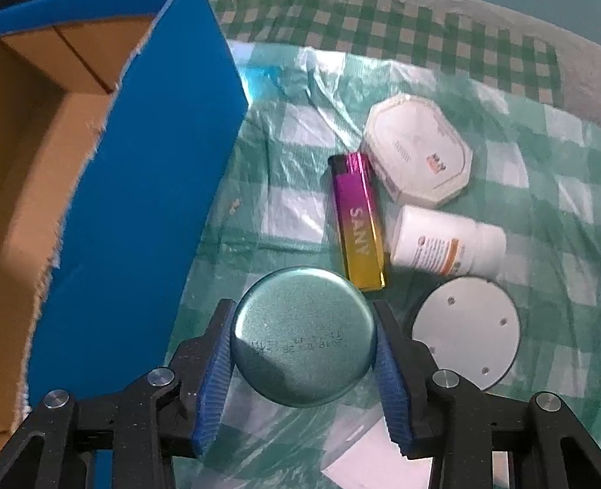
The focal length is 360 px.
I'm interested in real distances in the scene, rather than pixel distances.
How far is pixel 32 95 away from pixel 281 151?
0.249 metres

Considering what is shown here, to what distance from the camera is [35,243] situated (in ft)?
0.732

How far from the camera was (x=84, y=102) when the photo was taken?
248 millimetres

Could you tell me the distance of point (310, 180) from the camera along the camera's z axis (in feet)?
0.691

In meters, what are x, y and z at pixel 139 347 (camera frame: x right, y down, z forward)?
(-0.079, 0.052, 0.161)

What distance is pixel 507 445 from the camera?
6.3cm

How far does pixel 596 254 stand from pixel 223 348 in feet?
0.768

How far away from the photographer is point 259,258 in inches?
8.01

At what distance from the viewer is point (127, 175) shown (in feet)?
0.399

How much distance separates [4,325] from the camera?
211 millimetres

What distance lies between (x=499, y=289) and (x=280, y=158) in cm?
14.6

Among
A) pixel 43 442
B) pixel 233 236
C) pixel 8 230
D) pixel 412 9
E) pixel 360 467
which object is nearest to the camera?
pixel 43 442

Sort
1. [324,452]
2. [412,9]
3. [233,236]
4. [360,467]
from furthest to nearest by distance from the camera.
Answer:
[412,9]
[233,236]
[324,452]
[360,467]

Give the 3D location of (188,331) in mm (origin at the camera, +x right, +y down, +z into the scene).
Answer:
(-65, 51, 197)

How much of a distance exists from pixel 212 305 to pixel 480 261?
5.76 inches

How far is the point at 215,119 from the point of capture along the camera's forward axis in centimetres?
18.4

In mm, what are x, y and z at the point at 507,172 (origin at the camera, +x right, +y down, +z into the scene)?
(132, -44, 198)

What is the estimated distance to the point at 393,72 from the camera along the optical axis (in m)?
0.220

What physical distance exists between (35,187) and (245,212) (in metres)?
0.188

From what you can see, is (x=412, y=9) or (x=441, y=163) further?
(x=412, y=9)

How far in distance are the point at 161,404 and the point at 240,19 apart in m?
0.810

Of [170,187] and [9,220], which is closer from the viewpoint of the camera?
[170,187]
